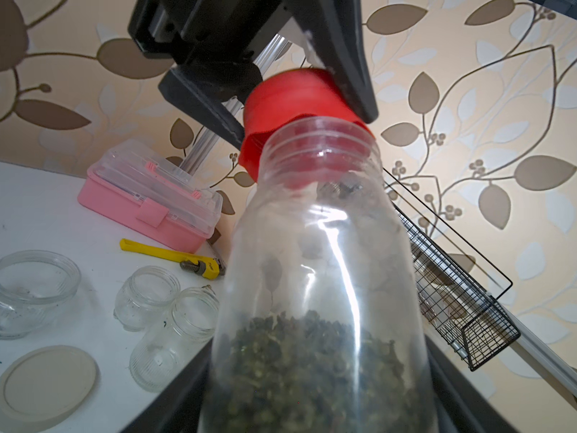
Measured point to point, the spot at (185, 409) and the red lid at (302, 101) are 12.0 centimeters apart.
The red lid at (302, 101) sits 11.9 centimeters from the camera.
The spot at (435, 113) is at a depth of 54.9 centimeters.
Along the camera's viewing axis, the spot at (415, 113) is 57.0 centimeters out.
